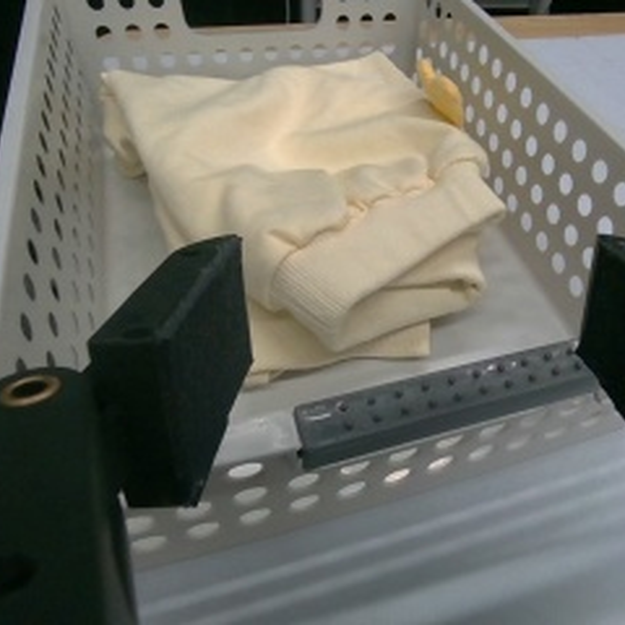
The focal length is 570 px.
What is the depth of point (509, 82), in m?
0.265
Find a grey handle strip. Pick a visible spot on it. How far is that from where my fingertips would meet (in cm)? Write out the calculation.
Where the fingertips would meet: at (413, 288), depth ≈ 10.8 cm
Grey handle strip: at (441, 402), depth ≈ 12.4 cm
Forward = object depth − fingertip depth = 12.4 − 10.8 = 1.6 cm
Right of the fingertips ≈ 0.7 cm
Down from the fingertips ≈ 2.4 cm
Total distance = √(forward² + right² + down²) = √(1.6² + 0.7² + 2.4²) = 3.0 cm
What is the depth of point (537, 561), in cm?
18.4
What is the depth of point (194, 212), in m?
0.205
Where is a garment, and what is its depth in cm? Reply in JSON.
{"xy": [332, 207], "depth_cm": 20.6}
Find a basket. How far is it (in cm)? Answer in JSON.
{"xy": [605, 183], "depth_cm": 21.6}
